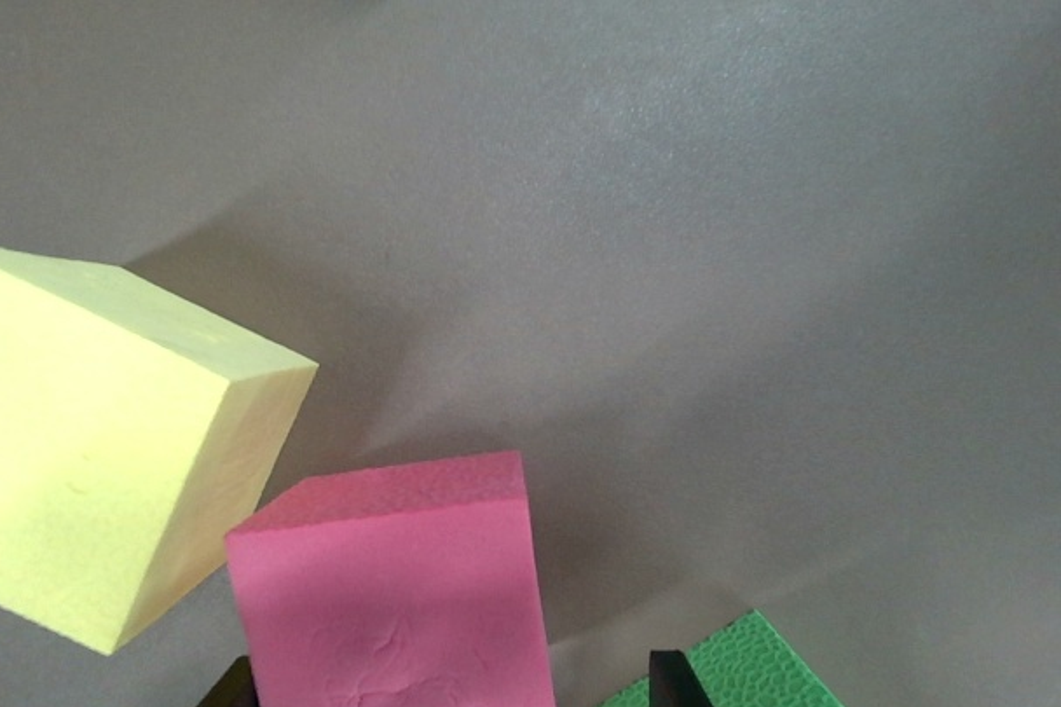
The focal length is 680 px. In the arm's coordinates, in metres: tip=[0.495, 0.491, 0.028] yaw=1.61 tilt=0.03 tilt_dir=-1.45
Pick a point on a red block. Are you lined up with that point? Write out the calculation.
Red block: pixel (403, 632)
Spot straight below the gripper: (462, 667)
Gap right in the picture ≈ -0.008 m
Gap up in the picture ≈ 0.023 m
Picture right, in the arm's axes = (cos(yaw), sin(yaw)) = (cos(1.61), sin(1.61)) = (-0.039, 0.999)
Picture up, in the arm's axes = (-sin(yaw), cos(yaw)) = (-0.999, -0.039)
Move = gap right × picture right + gap up × picture up = -0.008 × (-0.039, 0.999) + 0.023 × (-0.999, -0.039) = (-0.023, -0.009) m
Target = tip + move = (0.495, 0.491) + (-0.023, -0.009) = (0.472, 0.482) m
Length of the move = √((-0.023)² + (-0.009)²) = 0.025 m
Lined up (within 0.02 m)? 0.025 ≥ 0.02, so no
